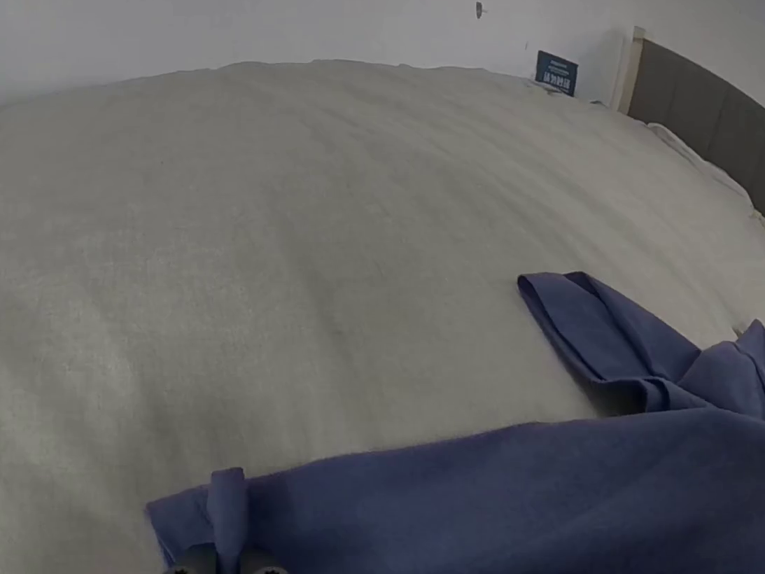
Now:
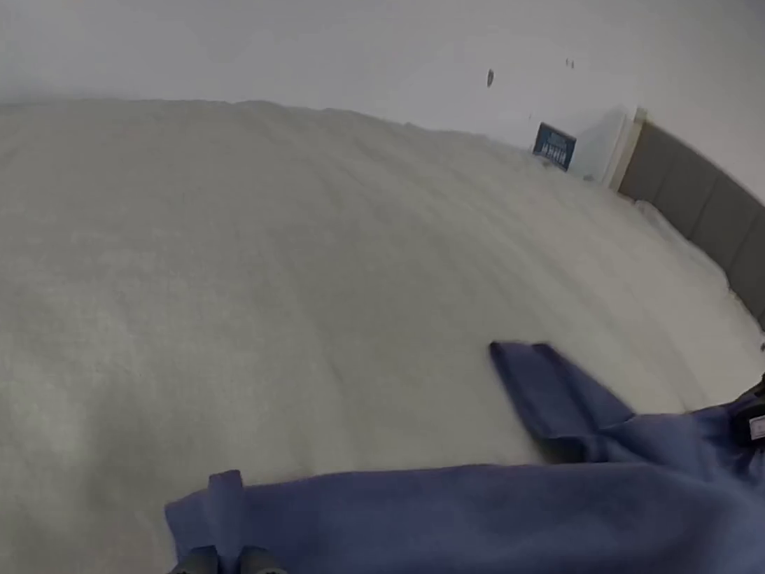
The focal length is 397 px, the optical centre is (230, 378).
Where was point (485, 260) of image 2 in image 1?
[499, 191]
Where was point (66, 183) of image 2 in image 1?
[40, 174]
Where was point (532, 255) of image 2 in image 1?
[550, 183]
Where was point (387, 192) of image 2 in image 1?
[383, 132]
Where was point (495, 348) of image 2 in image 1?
[523, 282]
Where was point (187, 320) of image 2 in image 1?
[165, 296]
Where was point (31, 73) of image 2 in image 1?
[4, 73]
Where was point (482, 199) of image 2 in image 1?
[488, 129]
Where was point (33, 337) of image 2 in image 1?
[5, 340]
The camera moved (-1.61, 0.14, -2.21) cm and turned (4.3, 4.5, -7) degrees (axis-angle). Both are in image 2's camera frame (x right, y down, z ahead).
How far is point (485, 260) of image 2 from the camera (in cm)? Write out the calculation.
Same point in image 1: (499, 191)
Lens distortion: too large to triangulate
Depth by eye ≈ 26.6 cm
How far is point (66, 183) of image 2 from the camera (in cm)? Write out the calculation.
Same point in image 1: (40, 174)
Lens distortion: too large to triangulate
Depth by eye ≈ 29.2 cm
